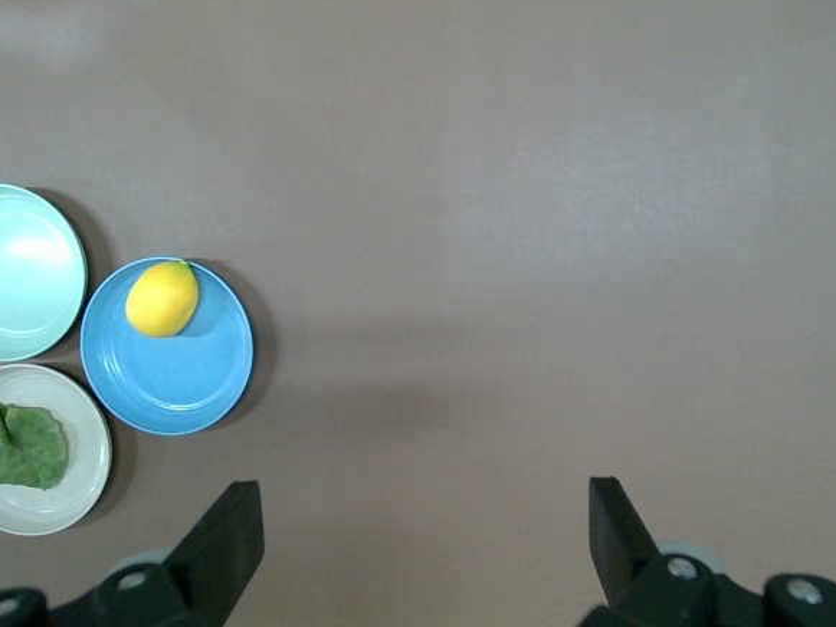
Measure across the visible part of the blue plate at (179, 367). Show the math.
Real size: about 19.7 cm
Edges: (79, 345), (253, 345)
Size in the image = 253 - 79 = 174 px
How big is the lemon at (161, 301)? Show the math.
Real size: about 7.9 cm
Edges: (135, 327), (191, 272)
Size in the image = sqrt((191 - 135)^2 + (327 - 272)^2) = 78 px
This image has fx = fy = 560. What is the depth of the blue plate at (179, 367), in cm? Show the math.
Depth = focal length * real size / size in the image = 560 * 19.7 / 174 = 63.4 cm
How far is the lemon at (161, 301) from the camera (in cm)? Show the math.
Depth = focal length * real size / size in the image = 560 * 7.9 / 78 = 56.7 cm
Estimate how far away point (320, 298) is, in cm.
62.7
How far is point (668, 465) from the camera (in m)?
0.608
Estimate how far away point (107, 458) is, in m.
0.635
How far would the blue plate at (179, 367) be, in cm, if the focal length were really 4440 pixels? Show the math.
Depth = focal length * real size / size in the image = 4440 * 19.7 / 174 = 502.7 cm
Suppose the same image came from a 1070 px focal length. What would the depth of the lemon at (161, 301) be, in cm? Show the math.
Depth = focal length * real size / size in the image = 1070 * 7.9 / 78 = 108.4 cm
